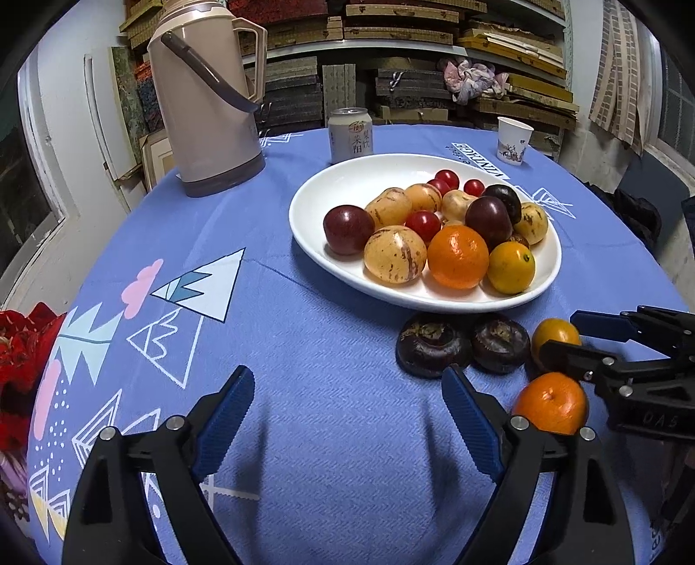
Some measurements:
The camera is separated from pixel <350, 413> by 14.3 centimeters.
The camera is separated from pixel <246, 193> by 34.6 centimeters.
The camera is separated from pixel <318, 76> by 96.1 centimeters.
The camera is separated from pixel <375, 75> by 98.7 centimeters.
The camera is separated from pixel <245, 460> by 12.4 centimeters.
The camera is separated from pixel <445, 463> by 11.8 centimeters.
